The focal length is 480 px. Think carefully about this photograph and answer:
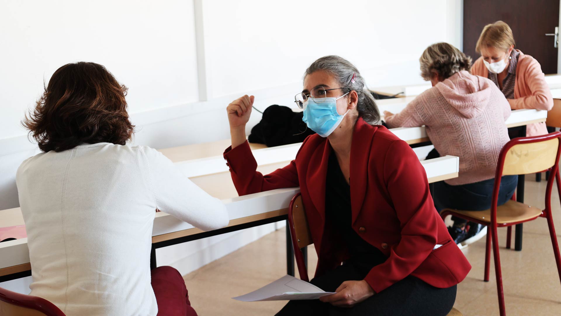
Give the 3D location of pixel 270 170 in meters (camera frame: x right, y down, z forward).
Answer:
(-0.04, 0.05, 2.08)

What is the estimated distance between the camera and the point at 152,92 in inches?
117

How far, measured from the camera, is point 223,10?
329cm

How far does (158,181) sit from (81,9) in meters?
1.86

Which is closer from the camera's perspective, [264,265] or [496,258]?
[496,258]

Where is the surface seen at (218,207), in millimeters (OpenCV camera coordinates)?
(-156, 127, 1218)

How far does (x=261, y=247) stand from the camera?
123 inches

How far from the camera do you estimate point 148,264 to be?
1.09 meters

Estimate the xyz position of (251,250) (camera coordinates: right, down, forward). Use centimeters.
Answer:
(-19, 59, 308)

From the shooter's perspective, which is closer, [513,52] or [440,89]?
[440,89]

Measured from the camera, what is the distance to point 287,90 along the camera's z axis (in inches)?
154

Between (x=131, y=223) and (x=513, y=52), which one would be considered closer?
(x=131, y=223)

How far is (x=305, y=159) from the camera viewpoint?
60.1 inches

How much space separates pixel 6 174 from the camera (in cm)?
227

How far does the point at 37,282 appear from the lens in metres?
1.03

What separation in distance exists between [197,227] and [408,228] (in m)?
0.54

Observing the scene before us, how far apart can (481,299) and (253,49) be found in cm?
232

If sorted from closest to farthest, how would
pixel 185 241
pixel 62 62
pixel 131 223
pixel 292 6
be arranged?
pixel 131 223 < pixel 185 241 < pixel 62 62 < pixel 292 6

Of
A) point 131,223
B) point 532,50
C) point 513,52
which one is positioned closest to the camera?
point 131,223

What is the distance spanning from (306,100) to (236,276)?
1.52 metres

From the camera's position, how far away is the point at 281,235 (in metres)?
3.33

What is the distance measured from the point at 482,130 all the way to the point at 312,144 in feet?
3.51

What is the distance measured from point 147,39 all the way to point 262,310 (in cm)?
171
